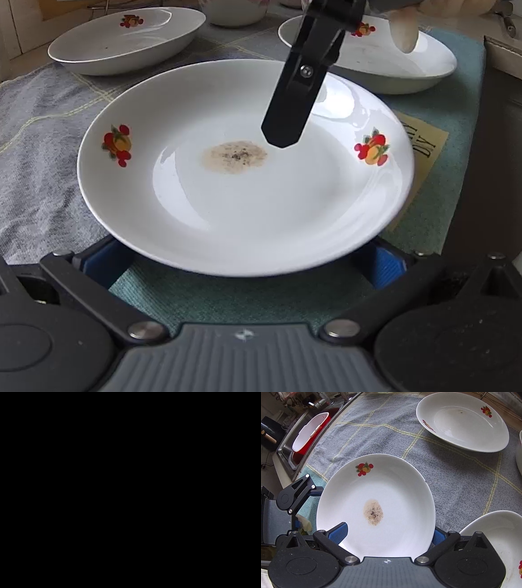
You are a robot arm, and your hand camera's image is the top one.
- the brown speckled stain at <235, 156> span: 3.8 cm
